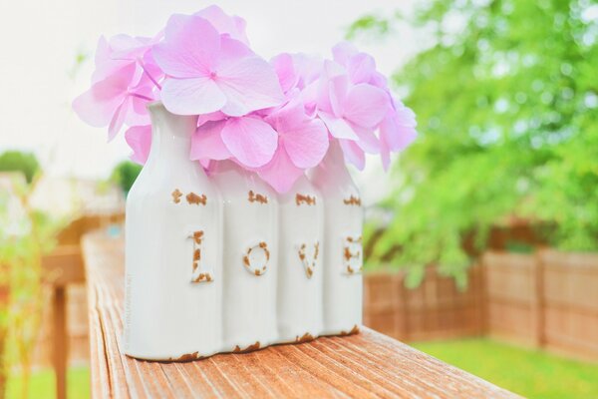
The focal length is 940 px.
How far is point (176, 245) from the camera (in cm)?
42.7
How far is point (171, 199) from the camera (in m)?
0.43
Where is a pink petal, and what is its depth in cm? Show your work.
Location: (248, 86)
Edges: (215, 81), (281, 91)
Span in pixels = √((281 − 215)² + (91 − 81)²) = 67 px
True span ≈ 3.1 cm
Depth = focal length × true span / span in pixels = 940 × 3.1 / 67 = 43.5 cm
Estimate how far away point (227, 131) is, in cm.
43.4
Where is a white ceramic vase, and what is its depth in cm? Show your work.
Location: (173, 250)
Edges: (159, 103), (173, 358)
Span in pixels = √((173 − 159)² + (358 − 103)²) = 255 px
True span ≈ 11.7 cm
Depth = focal length × true span / span in pixels = 940 × 11.7 / 255 = 43.1 cm
